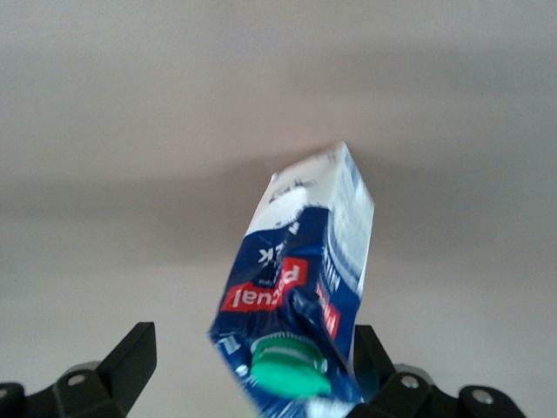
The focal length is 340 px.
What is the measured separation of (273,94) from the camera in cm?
27.6

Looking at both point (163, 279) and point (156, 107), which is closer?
point (156, 107)

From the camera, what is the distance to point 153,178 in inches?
12.41

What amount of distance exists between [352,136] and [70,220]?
0.951 feet

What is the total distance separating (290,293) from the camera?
0.514 feet

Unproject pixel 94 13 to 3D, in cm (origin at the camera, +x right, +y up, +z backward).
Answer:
(-13.8, 14.6, -24.8)

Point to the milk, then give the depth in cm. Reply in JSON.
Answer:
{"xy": [305, 252], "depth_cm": 17.8}

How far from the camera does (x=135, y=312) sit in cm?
40.4

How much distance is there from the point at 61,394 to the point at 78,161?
0.260 meters

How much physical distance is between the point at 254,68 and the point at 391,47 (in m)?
0.107

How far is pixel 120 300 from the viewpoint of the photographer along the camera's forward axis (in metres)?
0.395

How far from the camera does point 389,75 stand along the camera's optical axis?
0.268 meters

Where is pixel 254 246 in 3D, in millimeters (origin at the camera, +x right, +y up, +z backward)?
(-15, -21, -198)

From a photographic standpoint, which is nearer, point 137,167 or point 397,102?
point 397,102

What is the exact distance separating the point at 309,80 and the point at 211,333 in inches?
8.12

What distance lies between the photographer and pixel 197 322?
0.412 metres

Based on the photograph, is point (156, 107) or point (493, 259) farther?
point (493, 259)

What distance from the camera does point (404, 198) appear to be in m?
0.324
